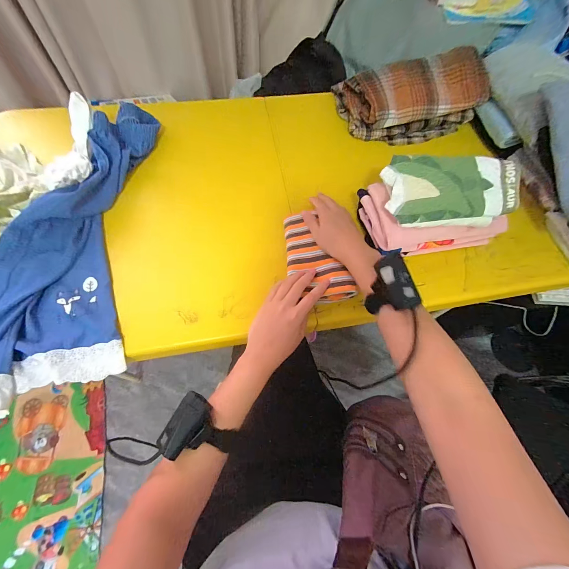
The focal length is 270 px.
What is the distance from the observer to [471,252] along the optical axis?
484mm

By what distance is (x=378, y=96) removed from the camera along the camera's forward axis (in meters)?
0.56

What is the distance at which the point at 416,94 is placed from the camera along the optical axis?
56.3 centimetres

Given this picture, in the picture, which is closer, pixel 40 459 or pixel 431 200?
pixel 431 200

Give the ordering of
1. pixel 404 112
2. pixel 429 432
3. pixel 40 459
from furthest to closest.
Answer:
pixel 40 459 > pixel 404 112 > pixel 429 432

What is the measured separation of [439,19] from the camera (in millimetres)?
680

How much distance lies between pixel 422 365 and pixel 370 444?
16.0 cm

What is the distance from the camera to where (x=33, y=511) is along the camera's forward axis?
0.85 meters

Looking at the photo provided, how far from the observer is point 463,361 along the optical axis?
0.976 feet

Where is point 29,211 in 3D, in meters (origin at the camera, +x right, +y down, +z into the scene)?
(-0.377, -0.109, 0.396)

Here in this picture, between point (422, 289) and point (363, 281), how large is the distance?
14.0 centimetres

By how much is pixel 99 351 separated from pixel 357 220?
0.47 metres

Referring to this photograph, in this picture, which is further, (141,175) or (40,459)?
(40,459)

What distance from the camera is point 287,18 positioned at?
840 millimetres

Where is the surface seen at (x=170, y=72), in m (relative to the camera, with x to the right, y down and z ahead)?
(-0.424, -0.790, 0.997)

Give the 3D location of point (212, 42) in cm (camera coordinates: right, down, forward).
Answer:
(-24.8, -83.5, 92.1)

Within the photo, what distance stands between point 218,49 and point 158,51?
0.21 meters

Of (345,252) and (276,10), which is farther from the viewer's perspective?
(276,10)

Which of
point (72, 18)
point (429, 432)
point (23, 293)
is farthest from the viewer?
point (72, 18)

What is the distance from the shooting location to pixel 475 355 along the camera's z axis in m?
1.05

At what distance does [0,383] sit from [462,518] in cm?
52.7

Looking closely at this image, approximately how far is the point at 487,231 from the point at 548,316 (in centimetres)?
54.9

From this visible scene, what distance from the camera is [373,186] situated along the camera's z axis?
461 millimetres
